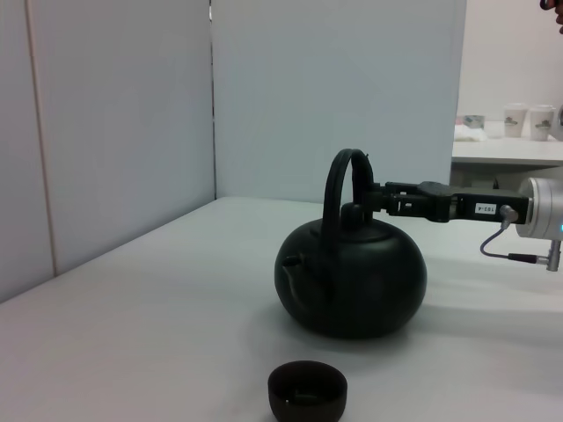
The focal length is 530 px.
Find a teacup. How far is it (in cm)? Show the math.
Position in the image: (307, 390)
Opposite edges: (268, 391), (347, 391)
Span in the image = 347 - 268 = 79 px
Physical span ≈ 5.0 cm
Depth = focal length × physical span / span in the image = 530 × 5.0 / 79 = 33.5 cm
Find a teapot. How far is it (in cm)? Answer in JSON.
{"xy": [352, 277], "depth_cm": 42.4}
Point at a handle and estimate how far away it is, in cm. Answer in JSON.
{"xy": [339, 176], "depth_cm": 43.2}
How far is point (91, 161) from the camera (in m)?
0.645
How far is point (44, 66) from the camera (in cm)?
55.9
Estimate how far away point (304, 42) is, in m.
0.855
